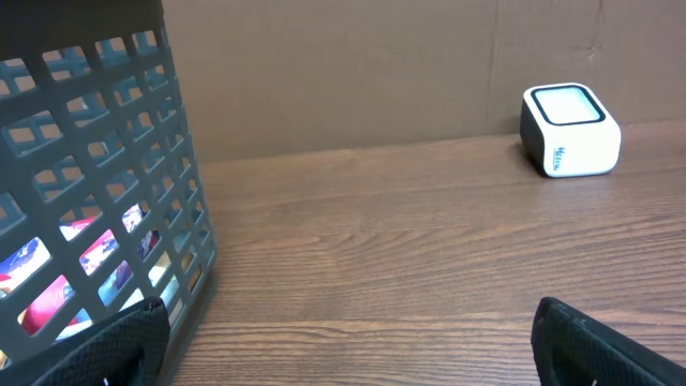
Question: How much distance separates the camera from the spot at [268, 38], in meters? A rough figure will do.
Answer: about 0.57 m

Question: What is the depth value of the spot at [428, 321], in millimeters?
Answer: about 293 mm

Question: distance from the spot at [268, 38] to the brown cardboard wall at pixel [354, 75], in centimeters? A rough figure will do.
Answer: about 15 cm

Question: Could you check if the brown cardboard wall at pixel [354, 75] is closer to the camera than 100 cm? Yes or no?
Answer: yes

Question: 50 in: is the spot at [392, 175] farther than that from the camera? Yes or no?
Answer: no

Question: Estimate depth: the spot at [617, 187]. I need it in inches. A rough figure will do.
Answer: about 17 in

